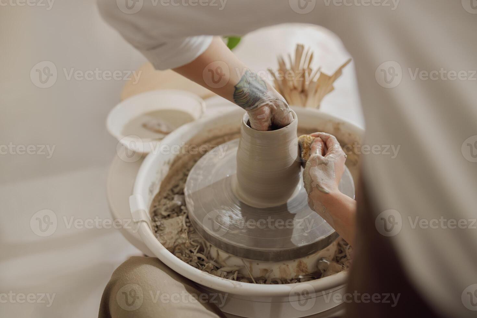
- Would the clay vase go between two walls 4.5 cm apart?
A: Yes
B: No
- B
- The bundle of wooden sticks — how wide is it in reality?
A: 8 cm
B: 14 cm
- B
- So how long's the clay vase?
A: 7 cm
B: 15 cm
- B
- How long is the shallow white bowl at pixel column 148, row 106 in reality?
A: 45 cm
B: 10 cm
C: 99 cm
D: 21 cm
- D
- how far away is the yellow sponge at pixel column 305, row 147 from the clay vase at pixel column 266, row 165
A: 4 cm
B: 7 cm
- B
